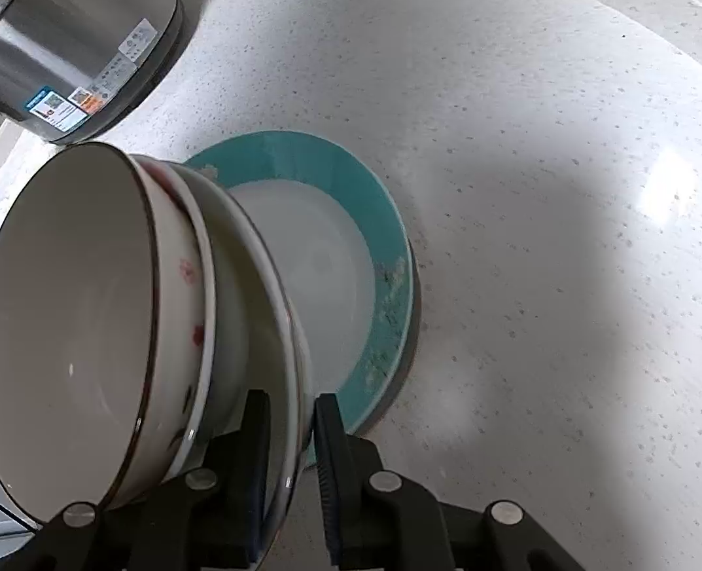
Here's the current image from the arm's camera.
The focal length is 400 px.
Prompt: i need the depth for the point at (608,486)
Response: 6.9 inches.

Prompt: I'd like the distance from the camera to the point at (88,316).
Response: 5.4 inches.

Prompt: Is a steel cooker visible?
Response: Yes.

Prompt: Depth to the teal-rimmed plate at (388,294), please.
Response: 8.3 inches.

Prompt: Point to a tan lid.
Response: I can't find the tan lid in this picture.

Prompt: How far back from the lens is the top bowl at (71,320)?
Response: 5.3 inches.

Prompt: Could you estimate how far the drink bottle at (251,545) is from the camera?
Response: I can't find the drink bottle in this picture.

